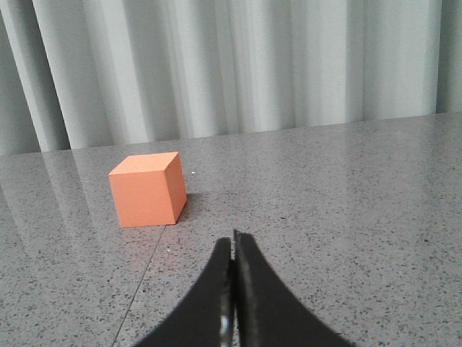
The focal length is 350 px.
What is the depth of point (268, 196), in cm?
41.3
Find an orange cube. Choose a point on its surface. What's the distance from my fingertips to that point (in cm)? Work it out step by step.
Where the fingertips would meet: at (237, 262), depth: about 11.7 cm
Orange cube: at (148, 187), depth: about 36.4 cm
Forward = object depth - fingertip depth = 36.4 - 11.7 = 24.7 cm
Right of the fingertips: about -8.5 cm
Down from the fingertips: about -0.9 cm
Total distance = sqrt(forward^2 + right^2 + down^2) = sqrt(24.7^2 + (-8.5)^2 + (-0.9)^2) = 26.1 cm
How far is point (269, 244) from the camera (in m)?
0.32
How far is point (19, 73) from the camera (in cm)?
68.5
